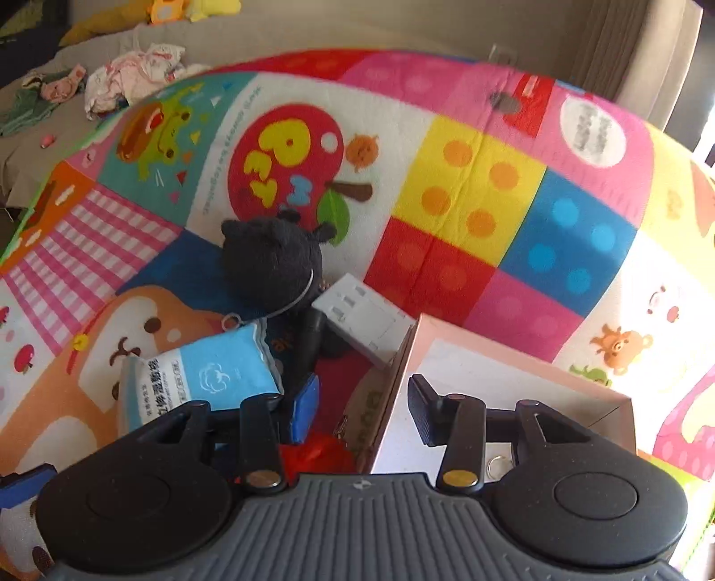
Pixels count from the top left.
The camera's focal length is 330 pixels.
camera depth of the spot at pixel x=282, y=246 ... 23 cm
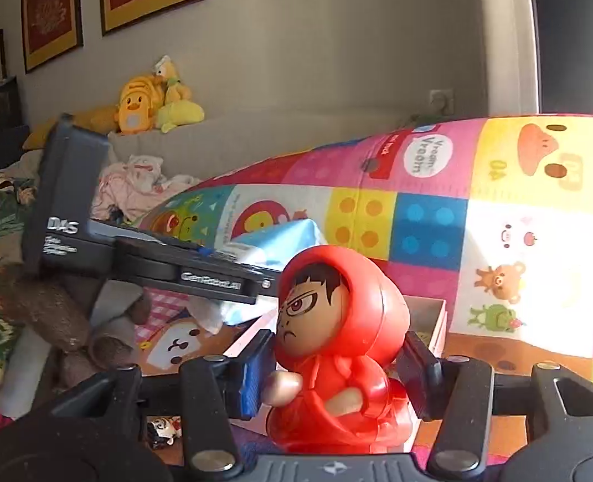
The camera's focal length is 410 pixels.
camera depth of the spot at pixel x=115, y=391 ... 8 cm
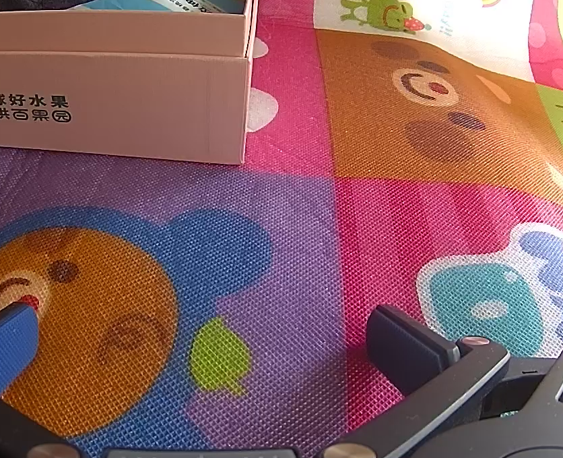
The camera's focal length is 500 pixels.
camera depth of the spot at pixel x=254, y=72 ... 29 cm
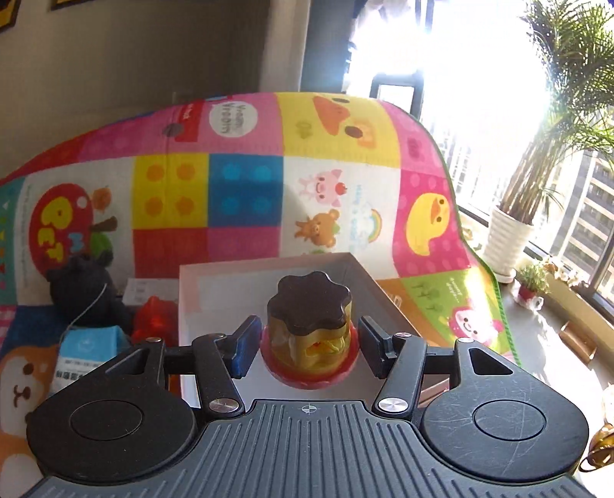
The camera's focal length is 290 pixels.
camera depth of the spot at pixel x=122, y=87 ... 79 cm
